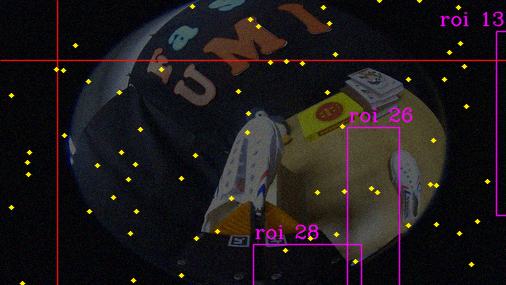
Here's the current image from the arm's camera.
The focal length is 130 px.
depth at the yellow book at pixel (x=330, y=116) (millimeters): 441
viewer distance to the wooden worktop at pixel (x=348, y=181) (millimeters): 284
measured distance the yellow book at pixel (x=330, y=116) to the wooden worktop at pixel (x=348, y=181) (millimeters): 299
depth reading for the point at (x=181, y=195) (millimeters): 807
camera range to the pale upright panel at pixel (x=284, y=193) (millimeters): 257
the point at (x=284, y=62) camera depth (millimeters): 514
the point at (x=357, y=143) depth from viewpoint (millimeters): 332
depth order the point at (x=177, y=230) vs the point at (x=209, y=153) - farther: point at (x=209, y=153)
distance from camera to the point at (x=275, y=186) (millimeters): 249
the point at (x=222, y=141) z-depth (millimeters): 1071
